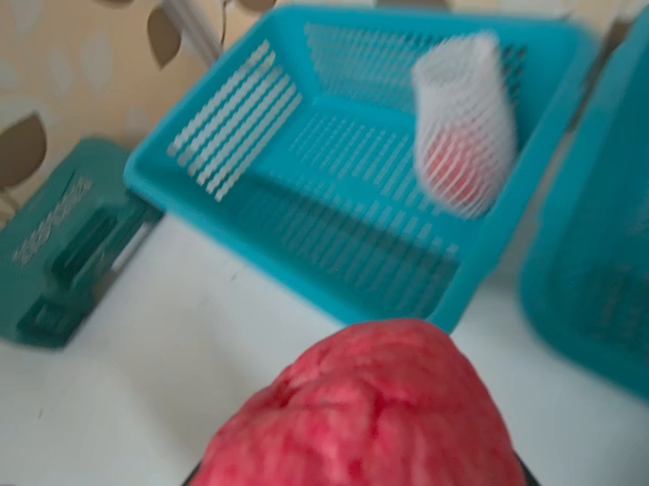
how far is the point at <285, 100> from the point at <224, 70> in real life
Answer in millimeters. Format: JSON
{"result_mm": 83}
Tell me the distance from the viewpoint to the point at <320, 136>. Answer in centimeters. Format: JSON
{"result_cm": 43.2}
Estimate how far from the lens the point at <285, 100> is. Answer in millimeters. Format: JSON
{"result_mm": 453}
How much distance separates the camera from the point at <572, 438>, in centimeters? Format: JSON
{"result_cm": 20.5}
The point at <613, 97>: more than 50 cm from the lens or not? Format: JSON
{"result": false}
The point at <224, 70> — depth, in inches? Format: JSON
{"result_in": 15.6}
